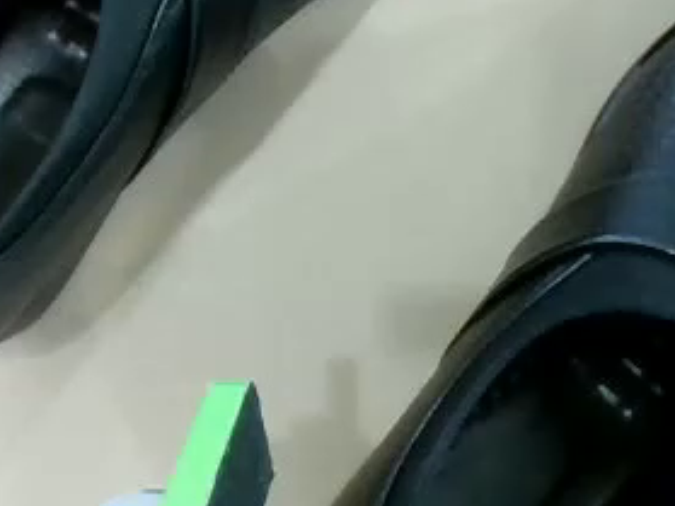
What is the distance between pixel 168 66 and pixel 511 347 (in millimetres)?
94

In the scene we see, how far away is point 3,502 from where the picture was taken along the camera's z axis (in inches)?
10.33

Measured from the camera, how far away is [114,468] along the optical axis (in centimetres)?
26.2

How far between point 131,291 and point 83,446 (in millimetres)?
51

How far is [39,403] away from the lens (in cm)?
26.3

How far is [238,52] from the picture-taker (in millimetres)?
219

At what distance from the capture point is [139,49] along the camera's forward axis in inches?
6.98

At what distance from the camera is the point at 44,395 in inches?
10.36

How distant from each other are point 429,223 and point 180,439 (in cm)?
10.0

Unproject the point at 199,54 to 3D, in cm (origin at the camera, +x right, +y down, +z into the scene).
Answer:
(-3.2, -4.4, 19.5)

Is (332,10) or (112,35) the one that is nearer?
(112,35)

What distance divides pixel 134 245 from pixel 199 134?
0.039 metres

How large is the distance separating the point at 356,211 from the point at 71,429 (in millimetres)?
112

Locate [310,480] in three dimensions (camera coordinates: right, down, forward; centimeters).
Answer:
(-0.9, 6.9, 26.1)

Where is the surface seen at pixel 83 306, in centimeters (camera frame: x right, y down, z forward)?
(-7.8, 1.7, 26.4)

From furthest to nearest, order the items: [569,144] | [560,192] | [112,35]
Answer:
[569,144]
[560,192]
[112,35]

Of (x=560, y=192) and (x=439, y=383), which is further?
(x=560, y=192)

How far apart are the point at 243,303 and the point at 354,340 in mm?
35

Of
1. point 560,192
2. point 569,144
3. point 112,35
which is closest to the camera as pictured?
point 112,35

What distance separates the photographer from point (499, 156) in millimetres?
263

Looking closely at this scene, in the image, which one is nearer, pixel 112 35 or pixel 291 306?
pixel 112 35

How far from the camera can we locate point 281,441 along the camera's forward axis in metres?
0.262

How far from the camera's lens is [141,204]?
264mm
